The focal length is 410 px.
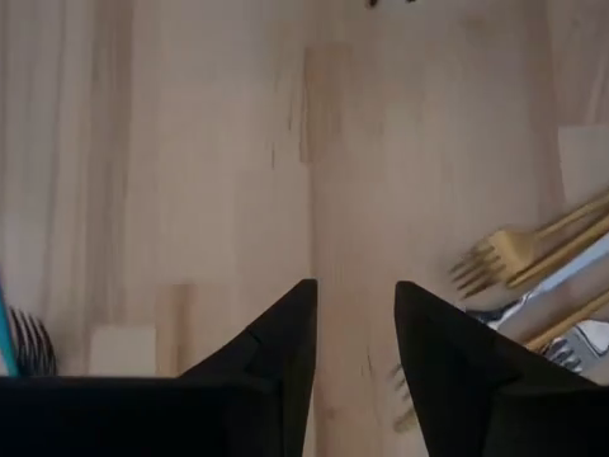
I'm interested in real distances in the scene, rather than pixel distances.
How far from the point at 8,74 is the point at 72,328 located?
0.173m

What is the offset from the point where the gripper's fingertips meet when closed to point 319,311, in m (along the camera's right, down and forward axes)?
(-0.008, 0.026, 0.121)

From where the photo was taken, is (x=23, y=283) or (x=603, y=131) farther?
(x=23, y=283)

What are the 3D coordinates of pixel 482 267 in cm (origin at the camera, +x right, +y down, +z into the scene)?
(9.6, 2.1, 21.6)

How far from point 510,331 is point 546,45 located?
16.2cm

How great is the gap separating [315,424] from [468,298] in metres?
0.108

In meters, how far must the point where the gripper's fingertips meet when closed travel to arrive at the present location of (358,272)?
0.121

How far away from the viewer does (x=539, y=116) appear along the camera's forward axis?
221 millimetres

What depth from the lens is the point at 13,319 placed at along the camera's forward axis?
0.849ft

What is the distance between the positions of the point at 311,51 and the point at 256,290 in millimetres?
145

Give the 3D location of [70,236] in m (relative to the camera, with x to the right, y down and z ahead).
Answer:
(-0.143, 0.005, 0.259)

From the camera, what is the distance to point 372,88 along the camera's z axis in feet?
0.782

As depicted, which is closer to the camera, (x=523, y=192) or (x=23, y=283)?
(x=523, y=192)

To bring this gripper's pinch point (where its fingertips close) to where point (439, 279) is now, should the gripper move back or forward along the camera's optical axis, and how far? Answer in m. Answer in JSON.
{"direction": "forward", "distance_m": 0.112}

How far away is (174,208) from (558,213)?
0.716 ft

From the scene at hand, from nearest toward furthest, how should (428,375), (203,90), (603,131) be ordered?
(428,375)
(603,131)
(203,90)

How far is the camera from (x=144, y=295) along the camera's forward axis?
24.7 cm

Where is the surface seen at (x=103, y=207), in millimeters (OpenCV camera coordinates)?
(-123, -13, 257)

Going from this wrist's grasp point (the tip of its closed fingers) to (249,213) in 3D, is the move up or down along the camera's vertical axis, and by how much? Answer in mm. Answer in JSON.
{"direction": "up", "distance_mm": 29}

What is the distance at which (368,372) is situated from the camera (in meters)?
0.222

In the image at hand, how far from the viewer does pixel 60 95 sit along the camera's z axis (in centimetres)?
27.1

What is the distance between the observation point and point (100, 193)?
259 millimetres

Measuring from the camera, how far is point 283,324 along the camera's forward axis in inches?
3.05

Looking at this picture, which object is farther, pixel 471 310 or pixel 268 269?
pixel 268 269

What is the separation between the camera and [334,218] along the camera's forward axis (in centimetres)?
23.4

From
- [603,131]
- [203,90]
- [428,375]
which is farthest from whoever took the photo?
[203,90]

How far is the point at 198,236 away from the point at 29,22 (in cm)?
18.9
